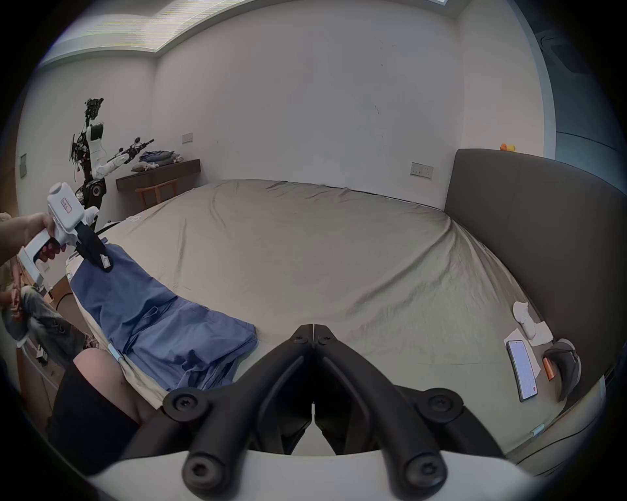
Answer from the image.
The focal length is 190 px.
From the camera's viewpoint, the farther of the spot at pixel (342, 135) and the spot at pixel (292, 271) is the spot at pixel (342, 135).
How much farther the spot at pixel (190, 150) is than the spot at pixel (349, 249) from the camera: 904 millimetres.
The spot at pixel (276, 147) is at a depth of 1324 millimetres.
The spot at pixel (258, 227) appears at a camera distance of 669 millimetres.
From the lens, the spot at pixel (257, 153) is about 1380 millimetres away.
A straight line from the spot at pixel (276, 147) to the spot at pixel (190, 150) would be 1015 millimetres long.
